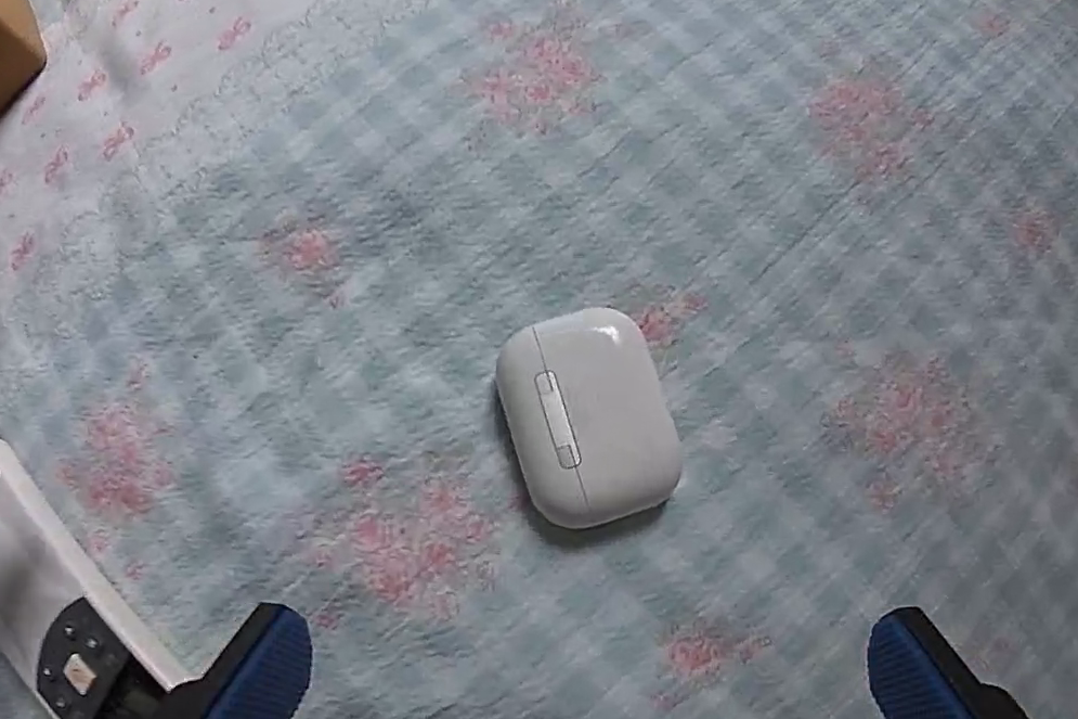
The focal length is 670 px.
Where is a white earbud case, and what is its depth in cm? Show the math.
Location: (589, 434)
Endpoints: (556, 316), (620, 520)
Apparent size = √((620 − 556)² + (520 − 316)²) = 214 px
Real size ≈ 5.7 cm
Depth = focal length × real size / apparent size = 670 × 5.7 / 214 = 17.8 cm
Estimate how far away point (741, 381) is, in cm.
19.0
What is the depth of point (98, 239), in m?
0.184
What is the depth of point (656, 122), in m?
0.199
